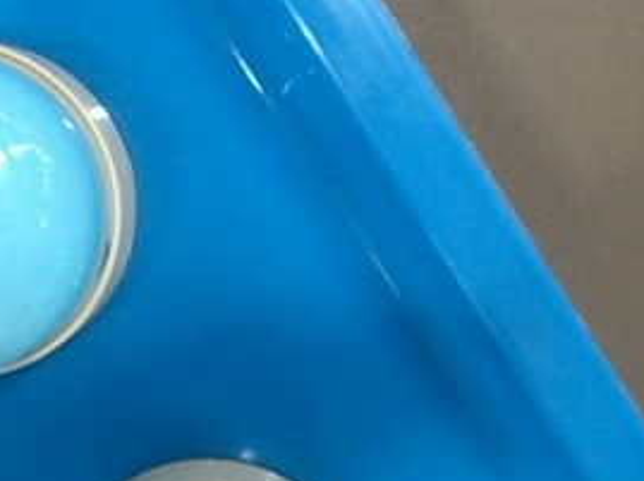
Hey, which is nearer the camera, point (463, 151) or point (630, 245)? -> point (463, 151)
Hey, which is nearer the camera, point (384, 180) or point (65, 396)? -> point (384, 180)
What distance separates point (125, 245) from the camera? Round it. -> 18 centimeters
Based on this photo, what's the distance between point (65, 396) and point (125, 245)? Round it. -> 4 centimeters
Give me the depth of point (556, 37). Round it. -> 18 centimeters
